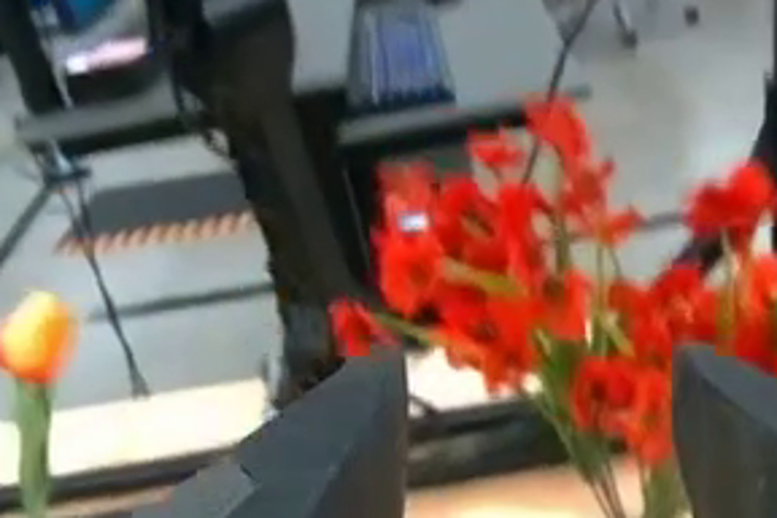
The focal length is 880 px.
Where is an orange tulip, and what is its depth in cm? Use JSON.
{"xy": [28, 343], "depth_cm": 41.4}
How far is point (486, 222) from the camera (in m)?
0.405
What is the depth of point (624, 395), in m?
0.346
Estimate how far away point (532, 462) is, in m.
0.710
